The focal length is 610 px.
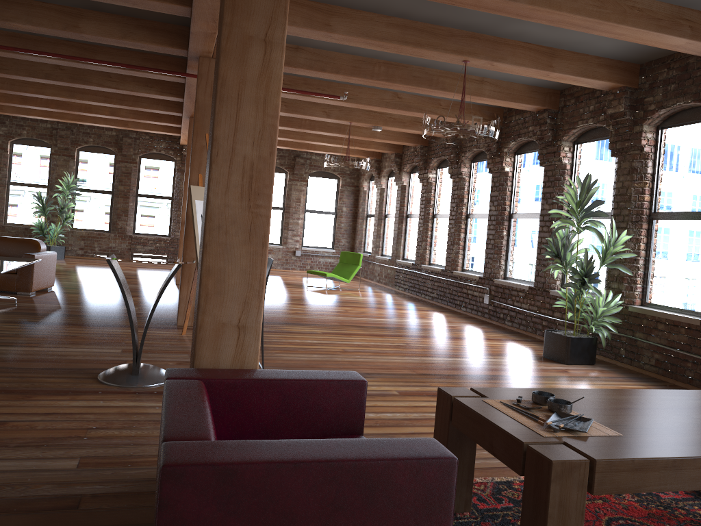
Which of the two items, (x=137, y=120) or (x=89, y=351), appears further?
(x=137, y=120)

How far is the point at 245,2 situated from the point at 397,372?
3.73 meters

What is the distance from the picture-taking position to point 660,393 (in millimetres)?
3112

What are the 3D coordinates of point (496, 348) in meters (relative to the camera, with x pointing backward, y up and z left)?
(-7.20, -1.35, -1.74)

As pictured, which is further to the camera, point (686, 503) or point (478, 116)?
point (478, 116)

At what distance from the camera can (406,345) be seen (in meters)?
6.92

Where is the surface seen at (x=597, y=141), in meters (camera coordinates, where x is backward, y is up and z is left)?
(-7.77, 1.20, -3.16)

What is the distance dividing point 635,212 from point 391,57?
335 cm

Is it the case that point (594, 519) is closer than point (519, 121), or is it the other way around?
point (594, 519)

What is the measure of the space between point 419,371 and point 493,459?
2.15 metres

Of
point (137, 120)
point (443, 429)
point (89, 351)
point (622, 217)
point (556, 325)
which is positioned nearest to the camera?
point (443, 429)

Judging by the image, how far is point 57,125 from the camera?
14876mm

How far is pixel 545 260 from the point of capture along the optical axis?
327 inches

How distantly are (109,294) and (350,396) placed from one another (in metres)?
7.38

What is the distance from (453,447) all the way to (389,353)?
3.69 m

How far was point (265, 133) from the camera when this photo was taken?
2.74 metres

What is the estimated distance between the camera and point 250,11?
2707mm

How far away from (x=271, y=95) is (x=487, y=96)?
225 inches

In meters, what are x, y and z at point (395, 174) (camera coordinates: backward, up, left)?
(-14.08, 1.41, -1.04)

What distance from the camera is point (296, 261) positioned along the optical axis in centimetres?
1667

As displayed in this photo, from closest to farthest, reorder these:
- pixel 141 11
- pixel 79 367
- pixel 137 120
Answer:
pixel 79 367 → pixel 141 11 → pixel 137 120

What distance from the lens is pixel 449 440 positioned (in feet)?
8.89

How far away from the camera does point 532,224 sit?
29.5 feet
